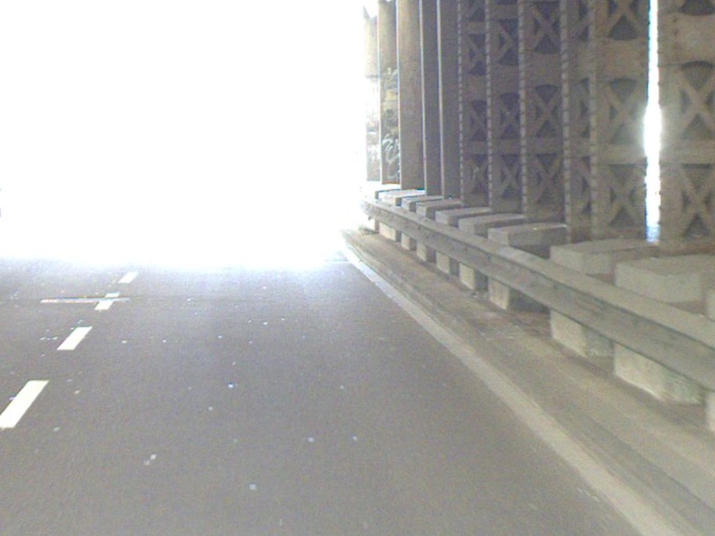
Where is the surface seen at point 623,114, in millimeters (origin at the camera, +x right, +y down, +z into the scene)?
(1855, -1066, 21512)

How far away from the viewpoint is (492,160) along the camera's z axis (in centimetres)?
3372

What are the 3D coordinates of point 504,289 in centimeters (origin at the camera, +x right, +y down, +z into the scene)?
(132, 19, 2762)

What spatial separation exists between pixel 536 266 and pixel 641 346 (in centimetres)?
703

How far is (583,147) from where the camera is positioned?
87.9ft

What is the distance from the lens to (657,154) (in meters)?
21.6

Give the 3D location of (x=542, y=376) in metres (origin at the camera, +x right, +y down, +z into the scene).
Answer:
(1.12, 0.66, 18.82)

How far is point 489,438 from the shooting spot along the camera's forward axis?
1553 cm

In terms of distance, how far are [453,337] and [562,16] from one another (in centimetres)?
404

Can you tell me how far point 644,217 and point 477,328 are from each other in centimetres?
307

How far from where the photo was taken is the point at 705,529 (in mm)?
11862

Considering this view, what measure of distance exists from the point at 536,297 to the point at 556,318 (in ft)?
2.68

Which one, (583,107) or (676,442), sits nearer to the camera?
(676,442)

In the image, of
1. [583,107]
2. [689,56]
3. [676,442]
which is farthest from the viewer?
[583,107]

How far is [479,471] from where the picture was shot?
14.1 meters

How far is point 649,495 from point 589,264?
21.9 ft

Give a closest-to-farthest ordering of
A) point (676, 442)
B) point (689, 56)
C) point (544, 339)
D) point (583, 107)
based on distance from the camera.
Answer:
1. point (676, 442)
2. point (689, 56)
3. point (544, 339)
4. point (583, 107)

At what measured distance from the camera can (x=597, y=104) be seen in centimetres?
2326

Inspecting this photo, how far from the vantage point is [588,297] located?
65.4 ft

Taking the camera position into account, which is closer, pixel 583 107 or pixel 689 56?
pixel 689 56

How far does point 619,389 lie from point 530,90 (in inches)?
534

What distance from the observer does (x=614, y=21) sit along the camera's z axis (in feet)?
70.6
